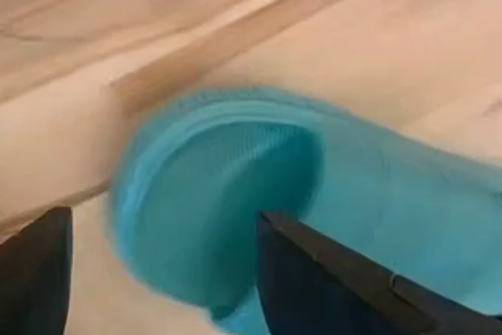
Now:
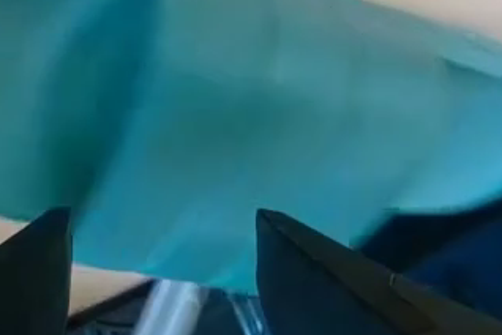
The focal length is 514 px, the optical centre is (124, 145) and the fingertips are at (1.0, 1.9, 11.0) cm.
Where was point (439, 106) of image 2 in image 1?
[494, 223]
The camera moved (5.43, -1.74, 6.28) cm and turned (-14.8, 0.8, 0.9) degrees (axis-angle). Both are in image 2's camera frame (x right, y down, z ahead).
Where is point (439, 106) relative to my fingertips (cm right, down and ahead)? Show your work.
Match in image 1: (494, 223)
Lens distortion: too large to triangulate
Depth ≈ 15.3 cm
Right of the camera = (x − centre x) × depth ÷ focal length = (439 − 124) × 15.3 ÷ 514 = 9.4 cm
Down from the camera = (y − centre y) × depth ÷ focal length = (106 − 145) × 15.3 ÷ 514 = -1.2 cm
From the fingertips = (right, down, depth) − fingertips = (9.4, -1.2, 15.3) − (1.0, 1.9, 11.0) = (8.4, -3.1, 4.3) cm
Would the fingertips close on that exact spot? no
